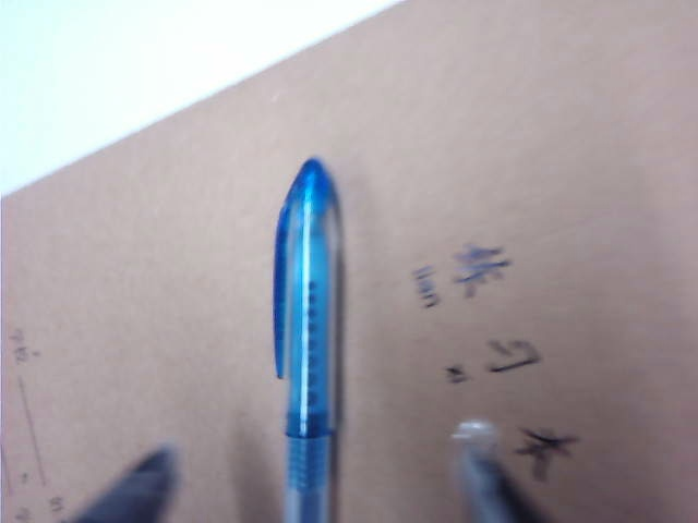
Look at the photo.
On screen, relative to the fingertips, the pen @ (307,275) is higher.
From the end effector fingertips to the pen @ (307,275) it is 4.2 cm.
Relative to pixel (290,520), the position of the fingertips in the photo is higher.
